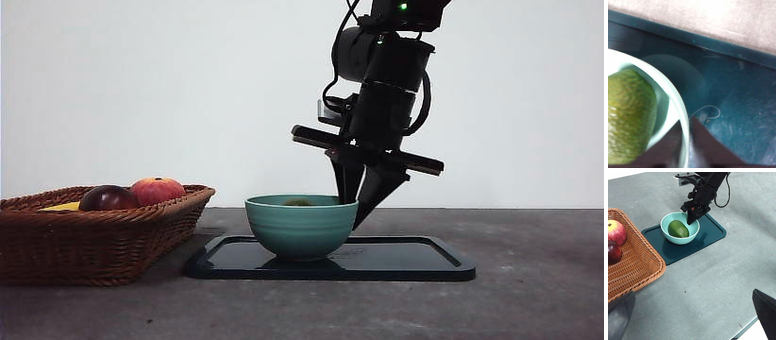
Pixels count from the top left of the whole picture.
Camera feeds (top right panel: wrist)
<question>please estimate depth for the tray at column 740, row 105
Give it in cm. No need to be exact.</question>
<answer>14 centimetres</answer>
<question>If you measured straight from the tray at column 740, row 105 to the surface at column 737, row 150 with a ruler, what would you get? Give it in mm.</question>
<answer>42 millimetres</answer>
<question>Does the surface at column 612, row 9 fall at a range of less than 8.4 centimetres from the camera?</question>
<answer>no</answer>
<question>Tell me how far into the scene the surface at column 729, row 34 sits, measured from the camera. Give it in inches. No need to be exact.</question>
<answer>5 inches</answer>
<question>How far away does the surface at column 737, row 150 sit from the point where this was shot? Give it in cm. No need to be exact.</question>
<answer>14 centimetres</answer>
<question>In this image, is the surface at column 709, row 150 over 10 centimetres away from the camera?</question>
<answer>no</answer>
